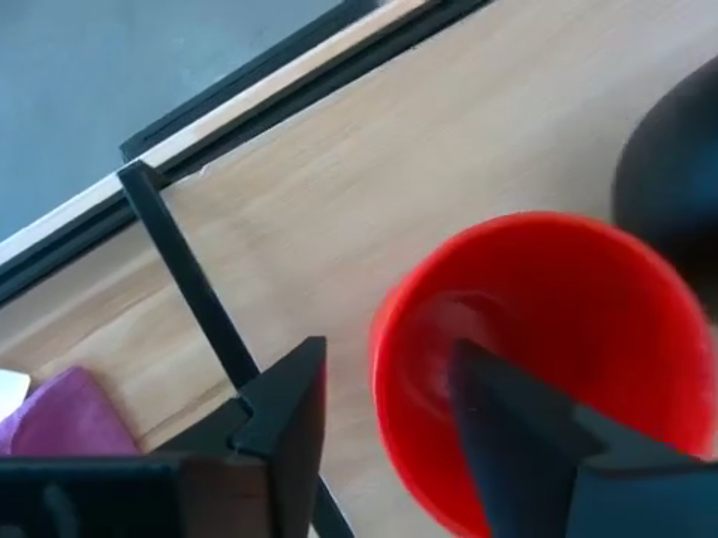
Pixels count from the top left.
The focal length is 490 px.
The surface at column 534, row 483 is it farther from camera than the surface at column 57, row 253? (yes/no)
no
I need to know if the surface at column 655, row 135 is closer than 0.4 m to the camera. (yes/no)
yes
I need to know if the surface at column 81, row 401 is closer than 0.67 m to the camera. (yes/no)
yes
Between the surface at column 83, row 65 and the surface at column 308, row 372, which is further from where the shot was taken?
the surface at column 83, row 65
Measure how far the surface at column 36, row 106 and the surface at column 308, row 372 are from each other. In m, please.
~1.501 m
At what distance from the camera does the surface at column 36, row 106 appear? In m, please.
~1.244 m
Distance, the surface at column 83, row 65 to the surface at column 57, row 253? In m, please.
~1.165 m
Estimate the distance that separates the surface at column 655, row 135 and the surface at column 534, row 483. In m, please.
~0.156 m
